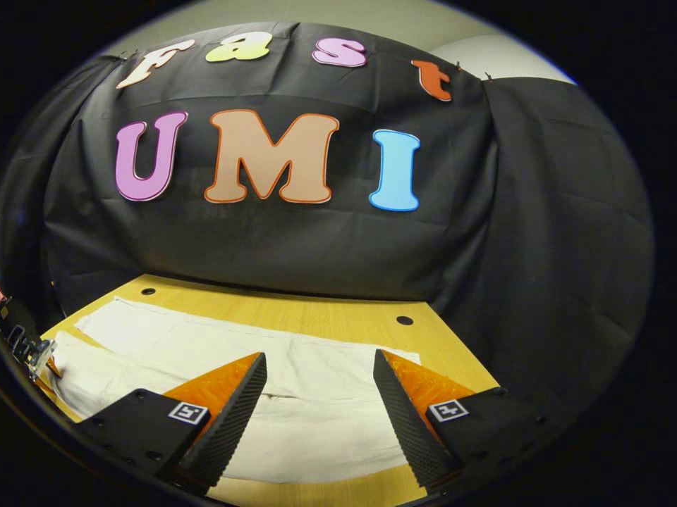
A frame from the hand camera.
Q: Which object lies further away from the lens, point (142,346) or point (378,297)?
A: point (378,297)
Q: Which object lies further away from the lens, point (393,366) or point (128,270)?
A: point (128,270)
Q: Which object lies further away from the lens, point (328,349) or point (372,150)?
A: point (372,150)
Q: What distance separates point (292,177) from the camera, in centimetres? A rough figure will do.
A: 59 centimetres
